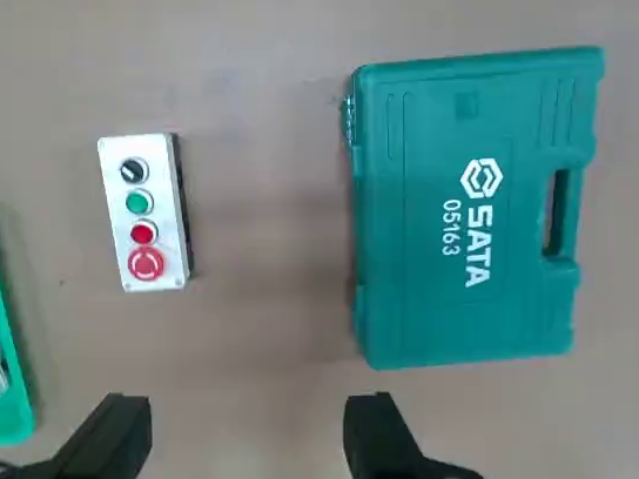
<question>what's the real distance the green SATA tool case located at [472, 148] to the larger red emergency stop button located at [147, 260]</question>
<answer>They're about 36.3 cm apart.</answer>
<question>how wide would u say the green SATA tool case is</question>
<answer>Probably around 25.8 cm.</answer>
<question>Estimate the larger red emergency stop button located at [147, 260]'s real width, not how big it looks in the image.</question>
<answer>Approximately 3.6 cm.</answer>
<question>Give me the depth of the larger red emergency stop button located at [147, 260].</question>
<answer>Its depth is about 49.0 cm.</answer>
